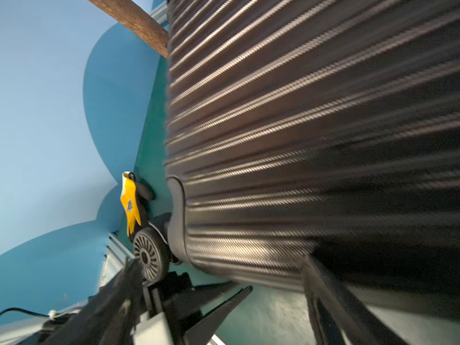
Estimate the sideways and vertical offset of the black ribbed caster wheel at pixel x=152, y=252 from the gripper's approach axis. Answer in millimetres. You'd move 69 millimetres to the left and 83 millimetres down.
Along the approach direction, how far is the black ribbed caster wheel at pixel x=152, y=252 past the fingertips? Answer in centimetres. That'd be 8.6 centimetres.
